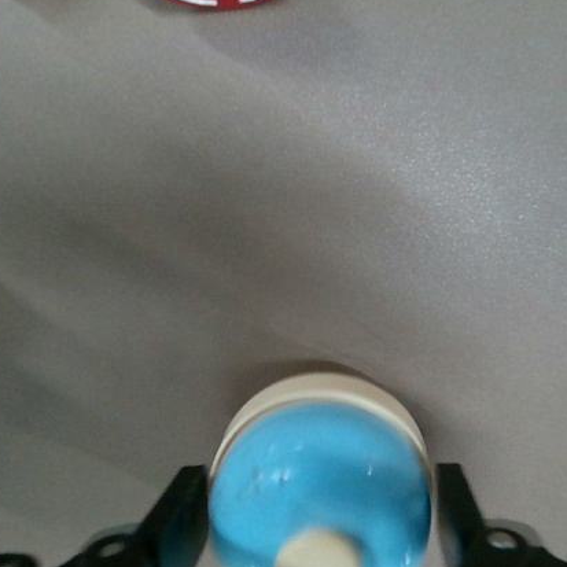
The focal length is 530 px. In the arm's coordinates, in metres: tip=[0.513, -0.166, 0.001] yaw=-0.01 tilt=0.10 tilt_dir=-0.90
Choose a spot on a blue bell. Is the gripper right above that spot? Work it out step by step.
Blue bell: pixel (320, 496)
Going straight down, the gripper lands at: (321, 485)
Gap right in the image ≈ 0.000 m
Gap up in the image ≈ 0.020 m (measured parallel to the ground, though from here the point appears below the landing spot)
Image right, in the arm's axes = (cos(yaw), sin(yaw)) = (cos(-0.01), sin(-0.01)) = (1.000, -0.010)
Image up, in the arm's axes = (-sin(yaw), cos(yaw)) = (0.010, 1.000)
Move = gap right × image right + gap up × image up = 0.000 × (1.000, -0.010) + 0.020 × (0.010, 1.000) = (0.000, 0.020) m
Goal = tip + move = (0.513, -0.166) + (0.000, 0.020) = (0.513, -0.146) m
Length of the move = √(0.000² + 0.020²) = 0.02000 m
Lined up (within 0.02 m)? 0.02000 ≥ 0.02, so no
